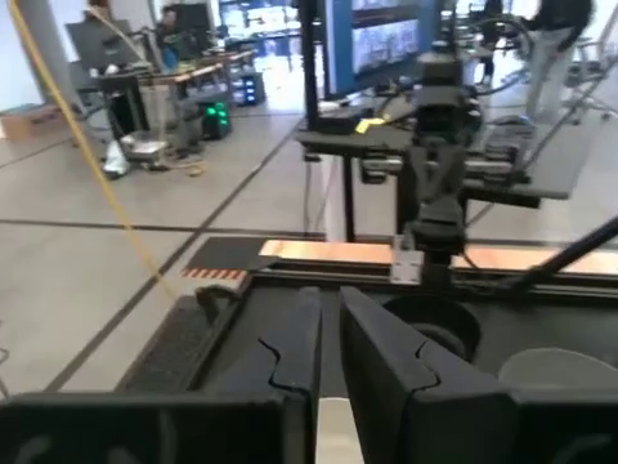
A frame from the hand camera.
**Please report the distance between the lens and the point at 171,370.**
1.01 m

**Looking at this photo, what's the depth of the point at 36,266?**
2.82 m

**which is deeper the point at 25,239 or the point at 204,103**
the point at 204,103

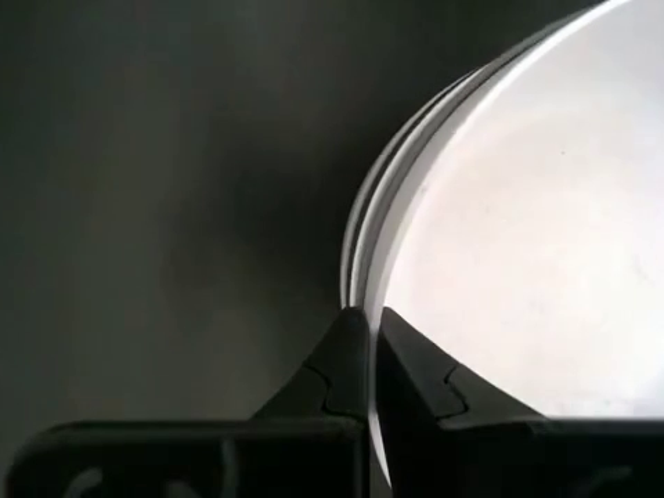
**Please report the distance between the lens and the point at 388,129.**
0.20 m

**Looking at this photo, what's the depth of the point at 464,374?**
0.07 m

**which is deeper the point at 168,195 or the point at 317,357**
the point at 168,195

